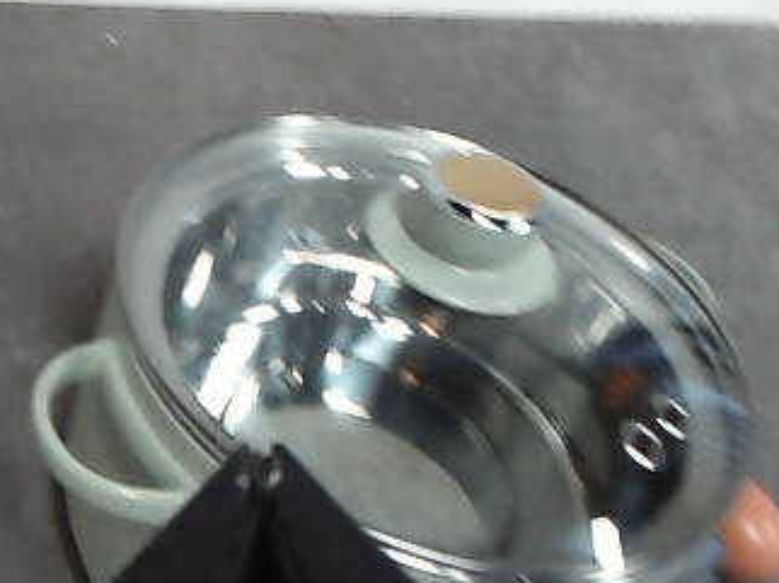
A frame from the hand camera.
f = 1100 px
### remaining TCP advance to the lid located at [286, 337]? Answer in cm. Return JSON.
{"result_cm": 33.4}

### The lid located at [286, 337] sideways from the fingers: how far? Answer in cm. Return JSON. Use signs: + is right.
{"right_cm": 1.2}

